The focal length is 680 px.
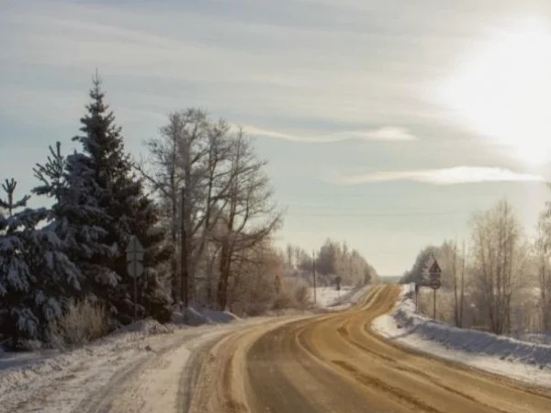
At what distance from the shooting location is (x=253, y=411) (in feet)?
35.2

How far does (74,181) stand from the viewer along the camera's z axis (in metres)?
30.2

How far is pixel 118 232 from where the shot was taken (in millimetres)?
31833

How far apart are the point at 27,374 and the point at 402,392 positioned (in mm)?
8442

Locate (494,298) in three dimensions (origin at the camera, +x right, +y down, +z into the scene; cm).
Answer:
(1748, 738, 5281)

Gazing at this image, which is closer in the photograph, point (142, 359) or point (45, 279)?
point (142, 359)

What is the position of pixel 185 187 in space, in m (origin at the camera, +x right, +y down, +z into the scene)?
(-6.00, -1.26, 47.09)

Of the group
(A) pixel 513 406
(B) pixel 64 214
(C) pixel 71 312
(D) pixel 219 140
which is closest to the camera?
(A) pixel 513 406

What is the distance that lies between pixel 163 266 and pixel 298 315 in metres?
20.5

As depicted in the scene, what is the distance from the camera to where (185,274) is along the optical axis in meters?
44.6

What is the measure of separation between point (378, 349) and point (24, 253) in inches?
552

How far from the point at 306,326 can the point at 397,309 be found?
59.8ft

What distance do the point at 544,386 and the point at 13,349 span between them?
2035 cm

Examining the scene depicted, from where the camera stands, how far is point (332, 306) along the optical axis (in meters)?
75.3

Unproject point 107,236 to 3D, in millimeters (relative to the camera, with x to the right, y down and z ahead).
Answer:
(-7524, 1370, 31730)

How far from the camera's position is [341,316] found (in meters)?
49.9

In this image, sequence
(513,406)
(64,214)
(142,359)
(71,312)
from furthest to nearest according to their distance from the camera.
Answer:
1. (64,214)
2. (71,312)
3. (142,359)
4. (513,406)

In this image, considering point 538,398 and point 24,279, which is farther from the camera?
point 24,279

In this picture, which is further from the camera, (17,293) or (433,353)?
(17,293)

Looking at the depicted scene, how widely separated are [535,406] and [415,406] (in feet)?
6.31

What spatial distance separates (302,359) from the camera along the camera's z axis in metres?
19.0

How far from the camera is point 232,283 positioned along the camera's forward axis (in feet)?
180

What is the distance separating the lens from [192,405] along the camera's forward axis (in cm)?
1145
